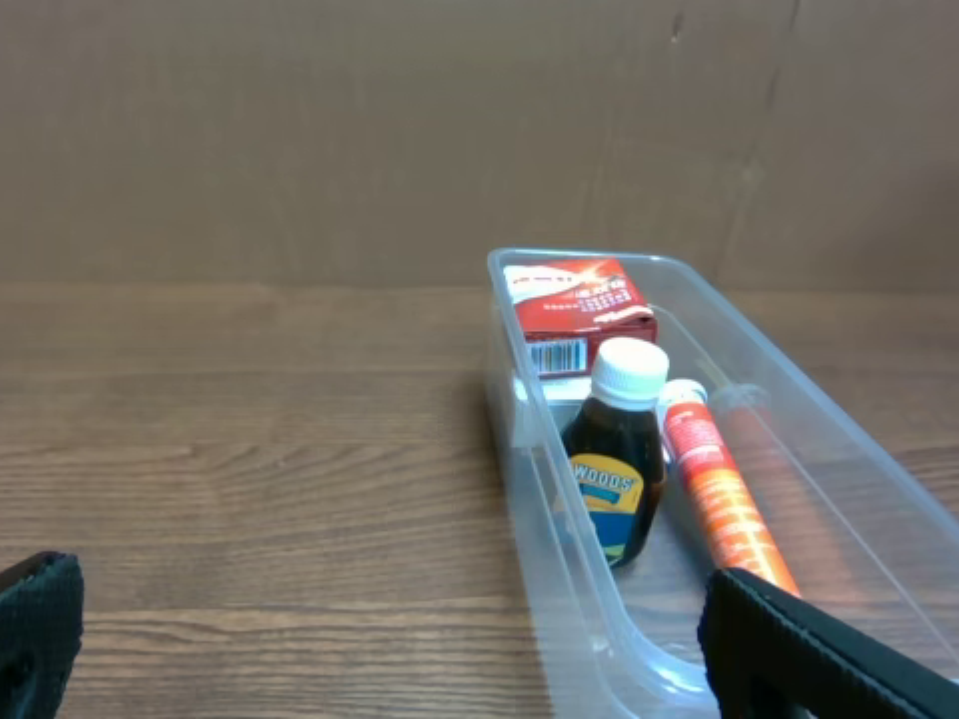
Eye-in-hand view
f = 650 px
<question>Would lining up on the orange tube located at column 732, row 522 mean heading right?</question>
<answer>yes</answer>
<question>Would lining up on the bottle located at column 612, row 442 mean heading right?</question>
<answer>yes</answer>
<question>Would lining up on the container located at column 950, row 596 mean heading right?</question>
<answer>yes</answer>
<question>With 9 inches more along my pointing direction, would I still be short of the bottle located at column 612, row 442?</question>
<answer>no</answer>
